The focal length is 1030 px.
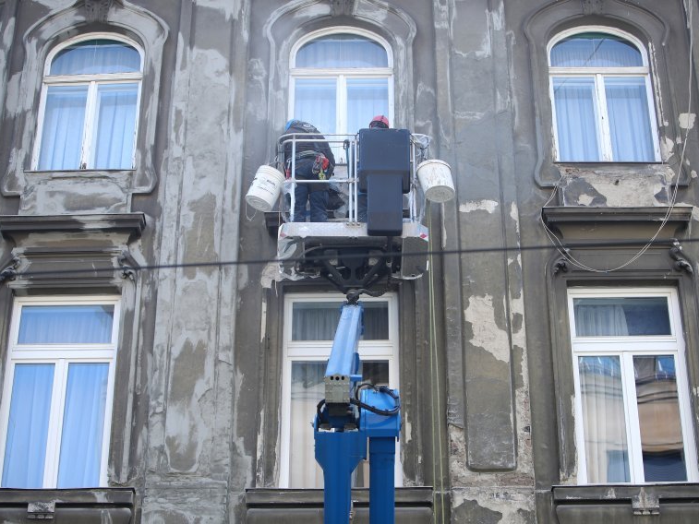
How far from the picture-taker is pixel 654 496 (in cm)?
1103

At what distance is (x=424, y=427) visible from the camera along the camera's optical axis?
1153 centimetres

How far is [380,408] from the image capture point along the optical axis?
885 centimetres

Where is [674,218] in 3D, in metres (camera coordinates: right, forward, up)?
(3.90, 12.38, 0.53)

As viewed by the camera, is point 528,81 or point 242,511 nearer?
point 242,511

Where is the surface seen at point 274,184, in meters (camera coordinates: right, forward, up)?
(-0.77, 10.64, 0.81)

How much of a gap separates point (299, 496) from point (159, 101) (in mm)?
5448

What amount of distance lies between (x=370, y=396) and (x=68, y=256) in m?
5.21

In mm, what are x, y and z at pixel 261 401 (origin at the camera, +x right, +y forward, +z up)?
(-994, 11674, -1585)

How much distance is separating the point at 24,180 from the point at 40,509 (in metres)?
4.20

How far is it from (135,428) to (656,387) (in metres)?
6.01

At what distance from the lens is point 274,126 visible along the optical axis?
43.1 ft

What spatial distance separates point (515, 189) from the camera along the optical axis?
1255 cm

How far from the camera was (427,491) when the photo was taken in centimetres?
1116

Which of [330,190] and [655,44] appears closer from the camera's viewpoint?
[330,190]

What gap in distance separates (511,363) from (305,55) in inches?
206

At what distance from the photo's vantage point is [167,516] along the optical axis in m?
11.1

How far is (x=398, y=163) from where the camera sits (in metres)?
9.82

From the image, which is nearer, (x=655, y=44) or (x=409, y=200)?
(x=409, y=200)

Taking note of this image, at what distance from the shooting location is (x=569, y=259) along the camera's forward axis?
40.2ft

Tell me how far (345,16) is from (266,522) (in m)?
6.82
